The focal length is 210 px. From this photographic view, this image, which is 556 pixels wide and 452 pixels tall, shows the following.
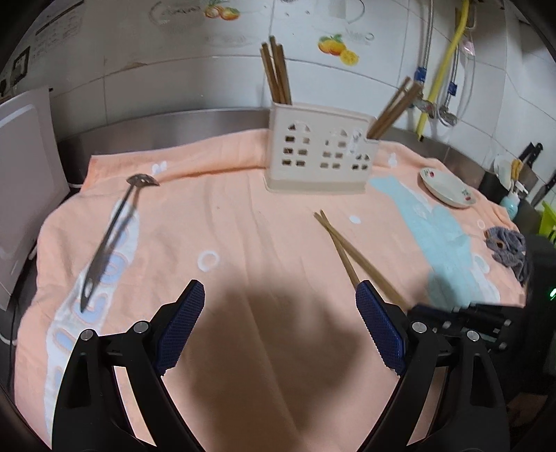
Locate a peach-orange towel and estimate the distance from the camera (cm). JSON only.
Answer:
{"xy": [243, 223], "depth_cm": 27.8}

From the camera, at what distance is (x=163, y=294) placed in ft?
0.59

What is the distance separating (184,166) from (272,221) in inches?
7.81

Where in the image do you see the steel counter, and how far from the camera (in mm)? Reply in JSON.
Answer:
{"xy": [156, 122], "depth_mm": 314}

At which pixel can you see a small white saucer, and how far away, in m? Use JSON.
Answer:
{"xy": [447, 188], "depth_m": 0.462}

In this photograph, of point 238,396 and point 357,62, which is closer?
point 238,396

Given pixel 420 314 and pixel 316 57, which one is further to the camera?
pixel 316 57

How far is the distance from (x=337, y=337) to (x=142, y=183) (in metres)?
0.34

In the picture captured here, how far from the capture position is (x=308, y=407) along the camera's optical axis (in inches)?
4.69

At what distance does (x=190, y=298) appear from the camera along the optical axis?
0.304 ft

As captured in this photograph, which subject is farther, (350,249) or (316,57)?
(316,57)

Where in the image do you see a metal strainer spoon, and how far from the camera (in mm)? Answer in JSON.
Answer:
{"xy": [99, 255], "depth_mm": 190}

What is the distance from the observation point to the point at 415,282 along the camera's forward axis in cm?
22.6

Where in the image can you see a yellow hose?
[441, 70]

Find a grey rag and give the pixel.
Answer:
[507,247]

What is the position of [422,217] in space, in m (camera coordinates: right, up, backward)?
(0.278, 0.016, -0.351)

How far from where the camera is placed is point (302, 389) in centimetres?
13.1

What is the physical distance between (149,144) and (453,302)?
22.08 inches

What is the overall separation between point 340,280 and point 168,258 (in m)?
0.19

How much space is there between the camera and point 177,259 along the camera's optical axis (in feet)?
0.71

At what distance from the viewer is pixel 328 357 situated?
155 millimetres

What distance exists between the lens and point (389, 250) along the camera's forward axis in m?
0.27

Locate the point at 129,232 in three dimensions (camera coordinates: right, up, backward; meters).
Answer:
(-0.205, -0.009, -0.240)
